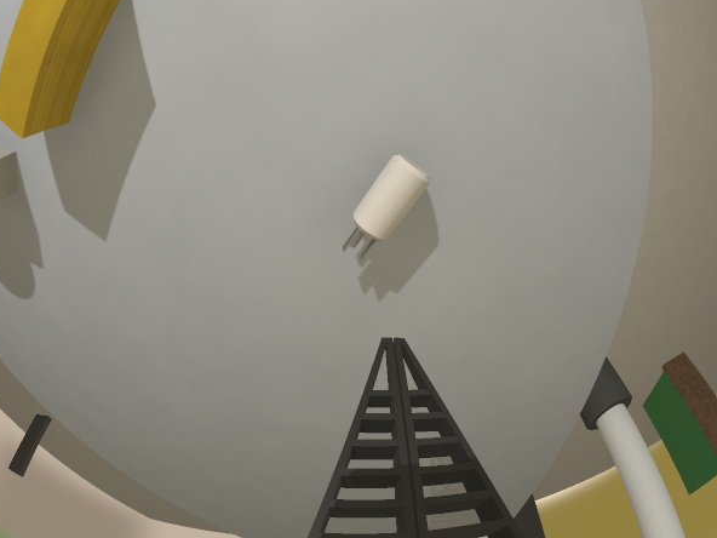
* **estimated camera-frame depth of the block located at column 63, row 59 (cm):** 11
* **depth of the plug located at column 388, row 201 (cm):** 17
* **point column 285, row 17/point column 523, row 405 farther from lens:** point column 523, row 405
